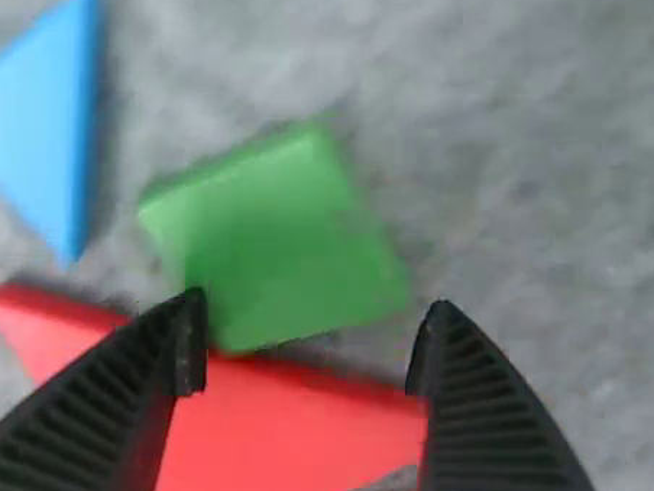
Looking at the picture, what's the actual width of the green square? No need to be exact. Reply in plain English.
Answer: 31mm or so.
